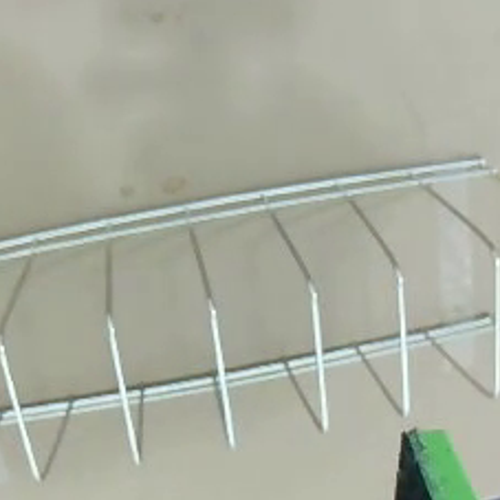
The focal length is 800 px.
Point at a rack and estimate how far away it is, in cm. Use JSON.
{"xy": [353, 199], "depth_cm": 38.0}
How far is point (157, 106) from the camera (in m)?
0.360
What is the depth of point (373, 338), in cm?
40.6
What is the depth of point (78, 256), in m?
0.382
